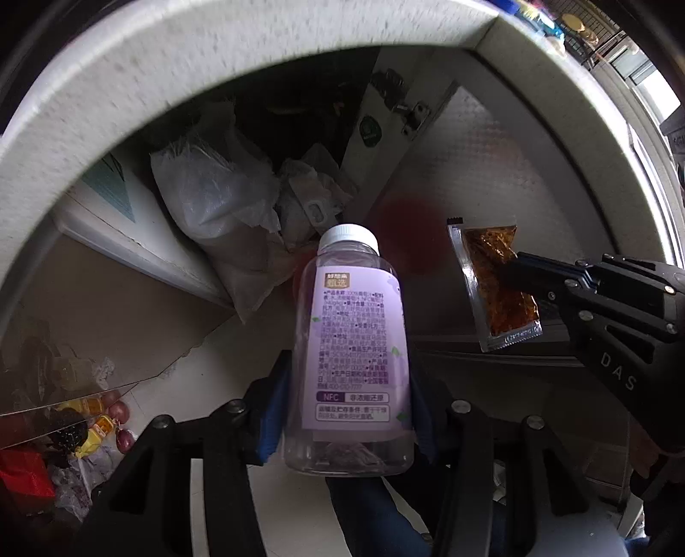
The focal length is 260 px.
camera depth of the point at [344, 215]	614 millimetres
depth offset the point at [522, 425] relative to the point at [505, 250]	-70 millimetres
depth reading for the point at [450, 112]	216 millimetres
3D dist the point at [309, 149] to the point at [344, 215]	188 millimetres
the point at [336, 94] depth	371 millimetres
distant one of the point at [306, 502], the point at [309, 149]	the point at [306, 502]
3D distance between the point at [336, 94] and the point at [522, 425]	498 millimetres
